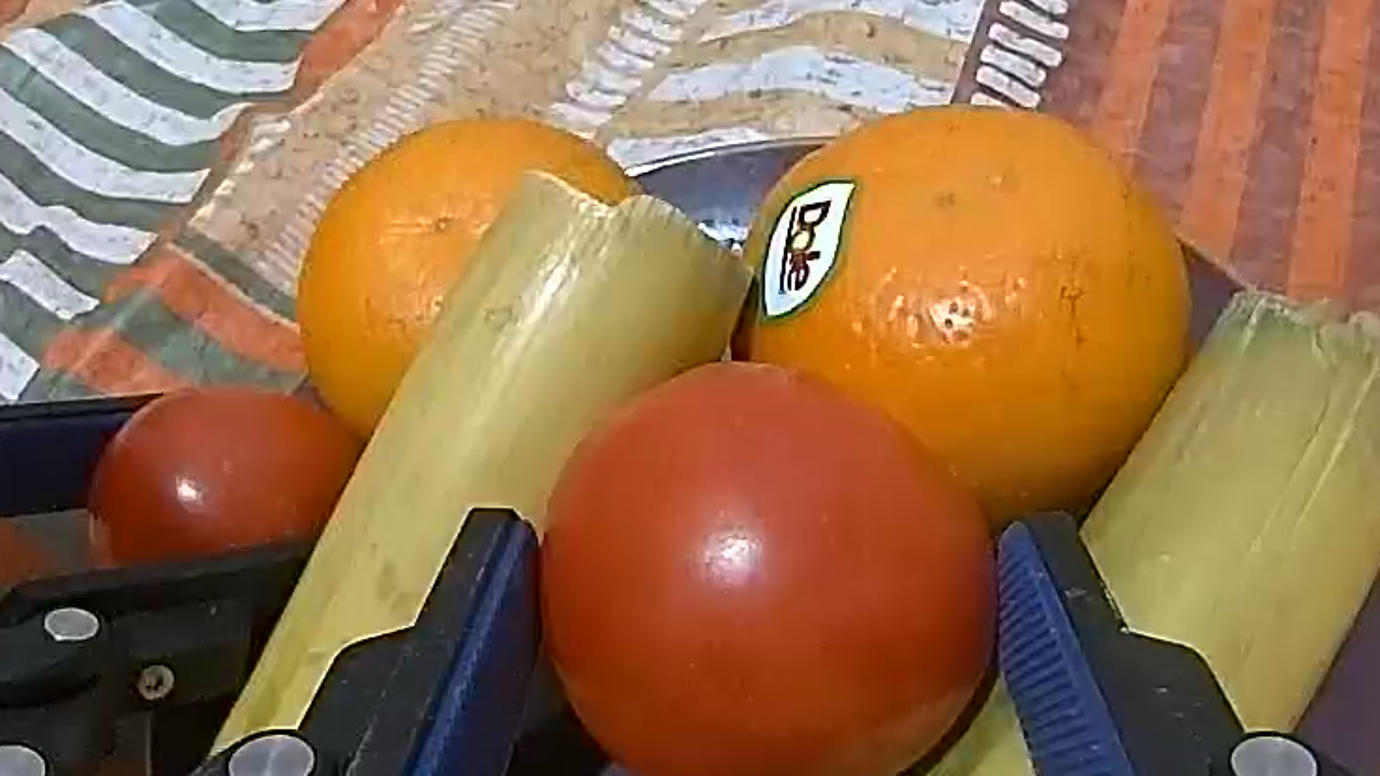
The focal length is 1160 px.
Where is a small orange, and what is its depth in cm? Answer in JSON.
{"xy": [400, 227], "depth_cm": 17.5}
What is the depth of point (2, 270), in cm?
26.1
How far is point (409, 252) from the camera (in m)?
0.173
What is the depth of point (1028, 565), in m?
0.105
